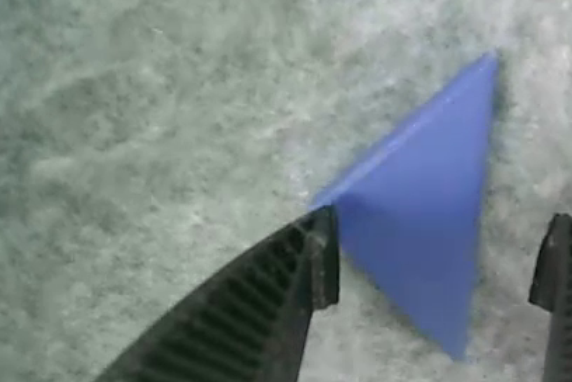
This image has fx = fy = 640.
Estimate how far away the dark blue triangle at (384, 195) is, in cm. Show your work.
Real span ≈ 3.1 cm
Endpoints: (325, 189), (479, 206)
Span in pixels = √((479 − 325)² + (206 − 189)²) = 155 px
Distance = focal length × real span / span in pixels = 640 × 3.1 / 155 = 12.8 cm
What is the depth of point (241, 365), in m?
0.087
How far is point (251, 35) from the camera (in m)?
0.125
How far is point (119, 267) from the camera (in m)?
0.138
